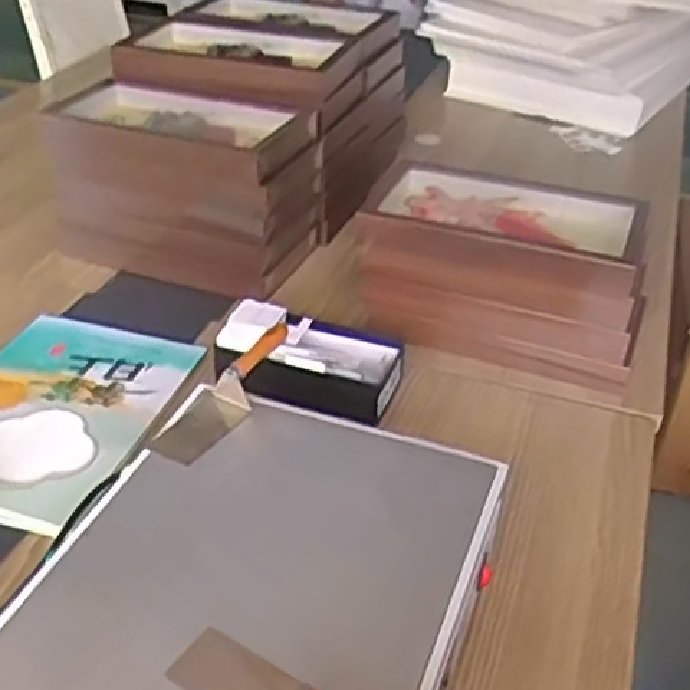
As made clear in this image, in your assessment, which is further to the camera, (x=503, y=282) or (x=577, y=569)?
(x=503, y=282)

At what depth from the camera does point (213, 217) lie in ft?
4.16

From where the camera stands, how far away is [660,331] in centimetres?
121.4

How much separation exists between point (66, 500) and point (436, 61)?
4.208ft

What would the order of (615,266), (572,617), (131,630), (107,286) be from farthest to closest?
1. (107,286)
2. (615,266)
3. (572,617)
4. (131,630)

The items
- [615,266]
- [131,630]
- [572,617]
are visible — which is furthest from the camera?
[615,266]

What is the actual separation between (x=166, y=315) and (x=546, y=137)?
2.999 feet

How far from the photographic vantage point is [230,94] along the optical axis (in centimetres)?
132.3

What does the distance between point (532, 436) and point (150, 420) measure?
446mm

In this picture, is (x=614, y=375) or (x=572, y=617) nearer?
(x=572, y=617)

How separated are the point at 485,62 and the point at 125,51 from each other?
2.810 feet

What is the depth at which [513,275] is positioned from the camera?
110.6cm

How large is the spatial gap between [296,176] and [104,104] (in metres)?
0.33

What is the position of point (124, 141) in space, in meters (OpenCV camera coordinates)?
(-0.300, -0.276, 1.233)

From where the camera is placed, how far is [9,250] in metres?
1.33

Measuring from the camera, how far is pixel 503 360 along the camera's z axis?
3.883ft

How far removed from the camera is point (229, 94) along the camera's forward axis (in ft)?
4.35

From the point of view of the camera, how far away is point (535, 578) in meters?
0.88

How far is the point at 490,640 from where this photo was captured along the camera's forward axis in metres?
0.81

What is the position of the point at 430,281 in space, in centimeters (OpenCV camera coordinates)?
(11.1, -8.2, 116.7)

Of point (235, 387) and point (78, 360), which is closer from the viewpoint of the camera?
point (235, 387)

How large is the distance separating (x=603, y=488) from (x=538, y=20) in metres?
1.15

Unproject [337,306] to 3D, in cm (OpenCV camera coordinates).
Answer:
(-1.1, -5.2, 125.1)
